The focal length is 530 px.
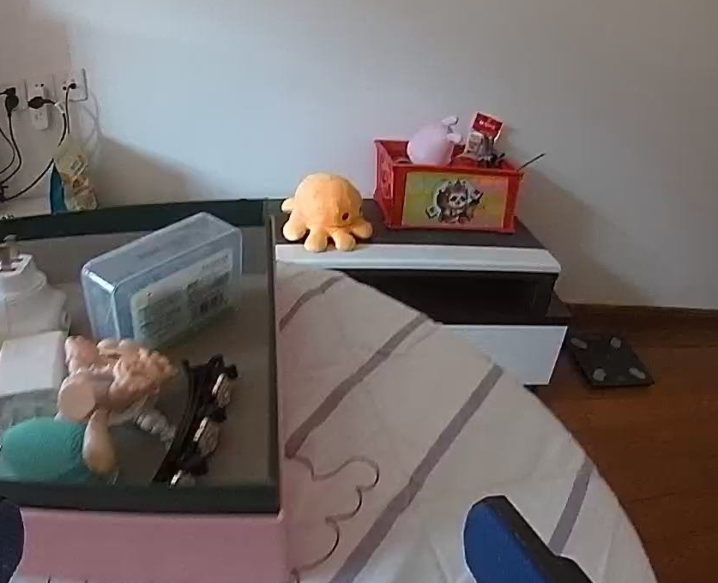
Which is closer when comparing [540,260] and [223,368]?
[223,368]

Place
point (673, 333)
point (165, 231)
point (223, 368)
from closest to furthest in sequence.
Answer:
point (223, 368), point (165, 231), point (673, 333)

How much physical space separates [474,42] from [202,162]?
76.9 centimetres

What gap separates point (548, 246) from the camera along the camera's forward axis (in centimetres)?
154.8

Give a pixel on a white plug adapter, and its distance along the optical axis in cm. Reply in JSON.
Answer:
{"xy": [15, 300], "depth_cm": 23.8}

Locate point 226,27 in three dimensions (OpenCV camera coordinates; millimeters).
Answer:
(-281, -643, 1130)

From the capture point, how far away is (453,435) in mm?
241

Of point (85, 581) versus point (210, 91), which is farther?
point (210, 91)

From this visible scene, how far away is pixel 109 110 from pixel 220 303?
112.4 cm

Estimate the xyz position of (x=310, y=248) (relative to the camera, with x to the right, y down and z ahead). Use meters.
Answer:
(-0.100, -0.090, 1.102)

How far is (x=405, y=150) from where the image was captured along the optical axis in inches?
51.11

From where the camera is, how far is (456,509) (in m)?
0.204

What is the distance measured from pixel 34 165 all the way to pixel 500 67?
1.244 metres

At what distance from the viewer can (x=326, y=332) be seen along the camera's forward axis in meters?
0.307

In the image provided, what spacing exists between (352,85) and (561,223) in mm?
735

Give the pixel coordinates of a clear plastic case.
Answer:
(165, 279)

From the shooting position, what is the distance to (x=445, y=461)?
0.227 m

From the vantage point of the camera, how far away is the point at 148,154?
48.92 inches

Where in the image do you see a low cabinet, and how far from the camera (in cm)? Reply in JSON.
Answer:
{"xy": [456, 261], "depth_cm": 111.2}

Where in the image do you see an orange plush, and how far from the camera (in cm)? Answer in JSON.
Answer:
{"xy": [325, 210], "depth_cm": 109.5}

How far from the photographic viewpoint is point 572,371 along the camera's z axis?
1.472 m

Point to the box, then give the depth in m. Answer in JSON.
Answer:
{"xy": [79, 531], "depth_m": 0.138}
